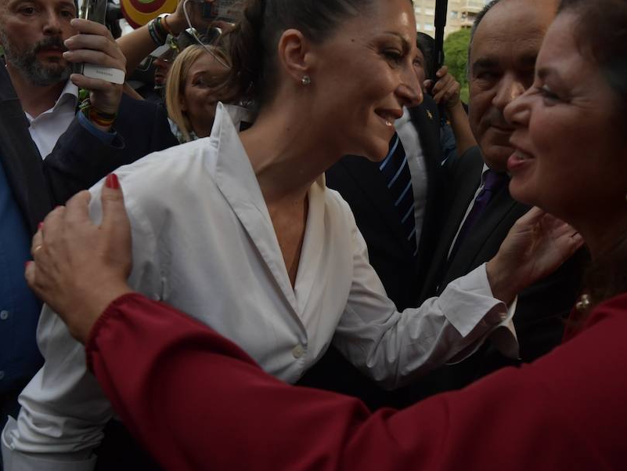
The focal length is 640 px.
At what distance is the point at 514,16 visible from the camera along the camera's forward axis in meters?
2.23

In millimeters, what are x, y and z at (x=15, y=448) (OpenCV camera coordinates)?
(-659, 470, 1427)

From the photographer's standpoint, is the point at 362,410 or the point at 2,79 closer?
the point at 362,410

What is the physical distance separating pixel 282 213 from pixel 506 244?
65 cm

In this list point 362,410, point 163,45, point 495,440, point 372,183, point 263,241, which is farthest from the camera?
point 163,45

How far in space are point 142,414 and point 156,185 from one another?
0.60 meters

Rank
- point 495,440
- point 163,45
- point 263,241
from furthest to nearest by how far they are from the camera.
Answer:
1. point 163,45
2. point 263,241
3. point 495,440

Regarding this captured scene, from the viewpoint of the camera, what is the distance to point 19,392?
1.69m

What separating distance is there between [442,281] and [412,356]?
2.04 feet

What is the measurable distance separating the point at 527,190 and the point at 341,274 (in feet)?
2.15

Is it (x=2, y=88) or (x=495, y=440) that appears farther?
(x=2, y=88)

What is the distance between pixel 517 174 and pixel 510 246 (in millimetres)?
422

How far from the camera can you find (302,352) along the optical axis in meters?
1.56

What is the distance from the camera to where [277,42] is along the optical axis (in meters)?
1.82

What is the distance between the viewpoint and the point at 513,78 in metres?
2.27

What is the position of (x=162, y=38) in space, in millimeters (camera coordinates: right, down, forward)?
(-888, -1156, 3744)

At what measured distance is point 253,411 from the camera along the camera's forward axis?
983 mm

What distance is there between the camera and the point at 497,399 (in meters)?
0.92

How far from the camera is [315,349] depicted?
1.63 metres

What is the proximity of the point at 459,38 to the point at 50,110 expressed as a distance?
46744 millimetres

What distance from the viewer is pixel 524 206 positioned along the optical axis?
6.94ft

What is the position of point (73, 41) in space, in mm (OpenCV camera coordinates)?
(-837, -677, 2218)

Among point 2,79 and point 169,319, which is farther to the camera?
point 2,79
